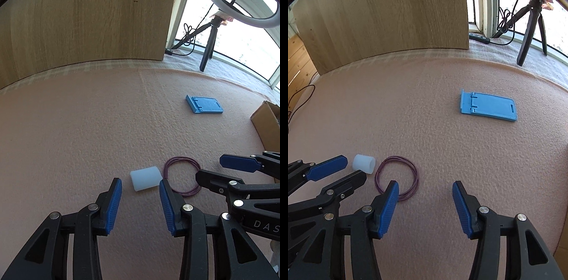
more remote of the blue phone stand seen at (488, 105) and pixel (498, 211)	blue phone stand seen at (488, 105)
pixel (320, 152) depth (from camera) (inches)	7.1
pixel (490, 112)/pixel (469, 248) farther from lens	pixel (490, 112)
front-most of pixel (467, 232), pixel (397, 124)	pixel (467, 232)
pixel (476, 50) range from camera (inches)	8.8
